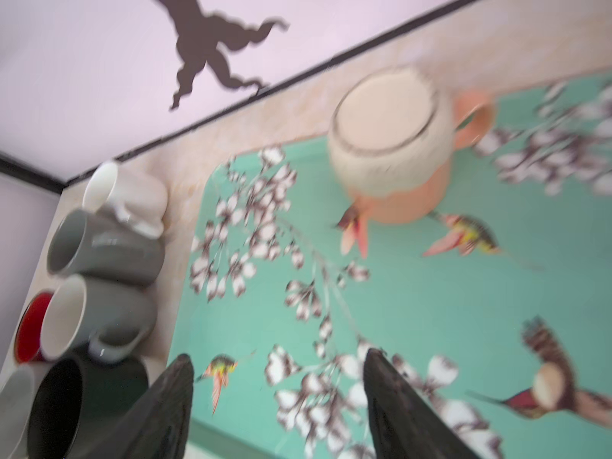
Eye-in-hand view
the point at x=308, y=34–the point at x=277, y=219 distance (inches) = 10.0
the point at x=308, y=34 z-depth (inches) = 14.2
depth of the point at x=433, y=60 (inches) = 11.9
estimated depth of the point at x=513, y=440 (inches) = 7.4
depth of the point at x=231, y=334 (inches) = 11.3
